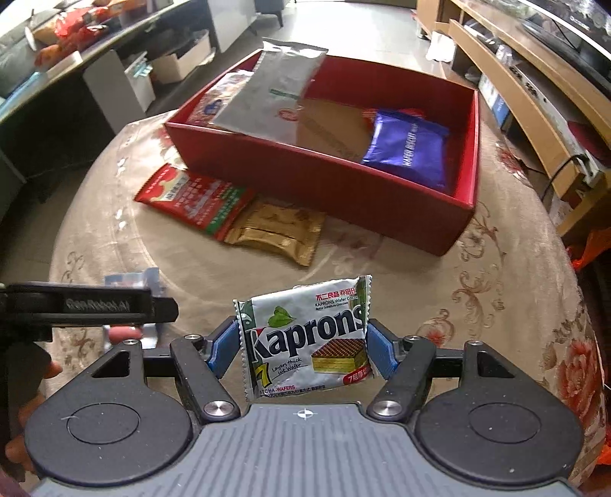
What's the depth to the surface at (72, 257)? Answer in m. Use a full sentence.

The range from the camera to the surface at (72, 257) is 0.254 m.

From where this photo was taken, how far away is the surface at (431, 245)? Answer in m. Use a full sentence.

The estimated depth of the surface at (431, 245) from the camera is 0.213 m.

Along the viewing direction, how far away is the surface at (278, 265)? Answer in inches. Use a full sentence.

Measured from the camera, the surface at (278, 265) is 9.0 in away.

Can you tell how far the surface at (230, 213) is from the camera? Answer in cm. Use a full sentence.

The surface at (230, 213) sits 24.6 cm from the camera.

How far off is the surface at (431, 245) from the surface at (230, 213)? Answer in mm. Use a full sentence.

Taking depth into account, the surface at (230, 213) and the surface at (431, 245) are 173 mm apart.

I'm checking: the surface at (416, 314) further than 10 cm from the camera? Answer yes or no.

Yes

